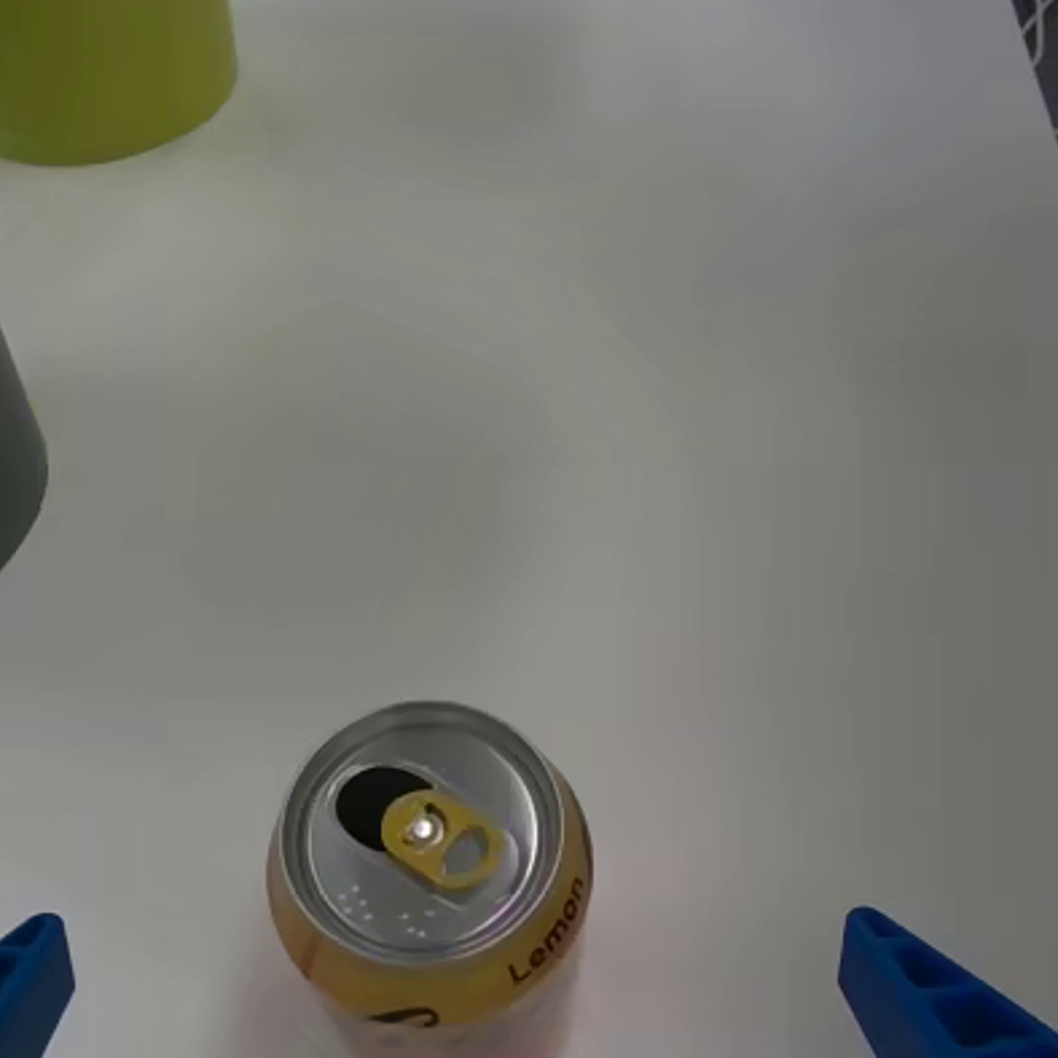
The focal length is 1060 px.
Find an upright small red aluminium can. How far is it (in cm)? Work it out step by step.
Pixel: (428, 906)
Edge pixels: (266, 880), (581, 934)
Size in pixels = √((581 - 266)² + (934 - 880)²) = 320 px
Physical size ≈ 6.2 cm
Depth = focal length · physical size / size in pixels = 1060 · 6.2 / 320 = 20.5 cm
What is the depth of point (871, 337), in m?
0.459
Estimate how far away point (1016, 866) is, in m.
0.323
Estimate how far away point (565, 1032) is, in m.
0.284
